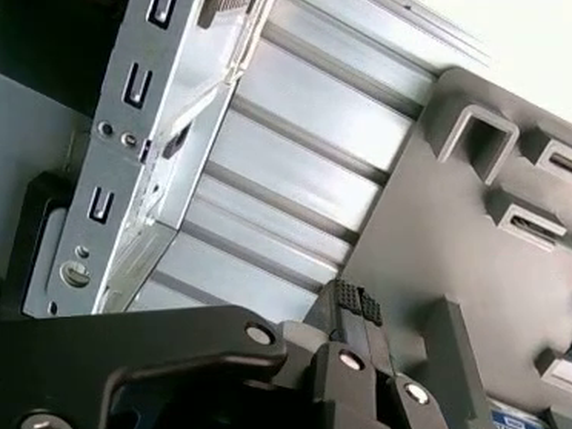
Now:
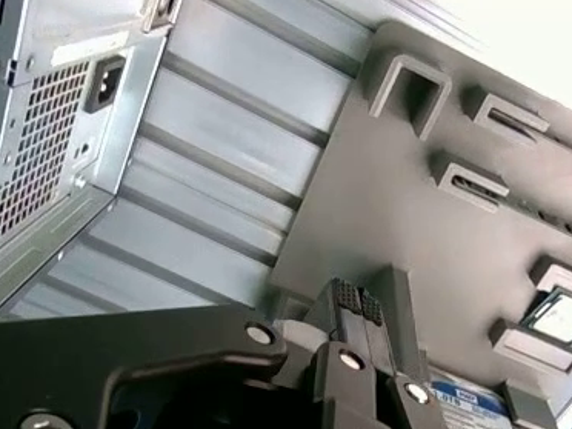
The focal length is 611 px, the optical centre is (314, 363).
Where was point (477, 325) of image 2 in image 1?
[525, 354]
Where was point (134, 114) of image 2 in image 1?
[200, 152]
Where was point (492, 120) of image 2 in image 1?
[553, 164]
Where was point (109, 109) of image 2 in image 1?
[180, 150]
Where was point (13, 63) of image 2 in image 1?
[147, 142]
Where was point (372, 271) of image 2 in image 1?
[425, 303]
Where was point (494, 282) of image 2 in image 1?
[543, 314]
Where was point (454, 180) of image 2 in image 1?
[513, 220]
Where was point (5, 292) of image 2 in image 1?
hidden
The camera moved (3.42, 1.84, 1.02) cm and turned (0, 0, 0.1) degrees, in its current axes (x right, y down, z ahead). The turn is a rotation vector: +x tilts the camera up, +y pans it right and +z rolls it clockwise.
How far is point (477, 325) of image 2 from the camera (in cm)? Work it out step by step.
Same point in image 1: (525, 354)
Lens distortion: small
Corrected for the turn = (525, 354) rotated by (0, 0, -0.1) degrees = (525, 354)
Disparity in x = 525 − 477 = 48 px
Pixels from centre = 525 − 314 = 211 px
Depth = (focal length × move right − pixels from centre × move ahead) / disparity = (611 × 3.42 − 211 × 1.02) / 48 = (2089.62 − 215.22) / 48 = 1874.4 / 48 = 39.1 cm
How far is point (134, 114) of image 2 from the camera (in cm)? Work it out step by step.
Same point in image 1: (200, 152)
Lens distortion: small
Corrected for the turn = (200, 152) rotated by (0, 0, -0.1) degrees = (200, 152)
Disparity in x = 200 − 134 = 66 px
Pixels from centre = 200 − 314 = -114 px
Depth = (focal length × move right − pixels from centre × move ahead) / disparity = (611 × 3.42 − (-114) × 1.02) / 66 = (2089.62 − (-116.28)) / 66 = 2205.9 / 66 = 33.4 cm
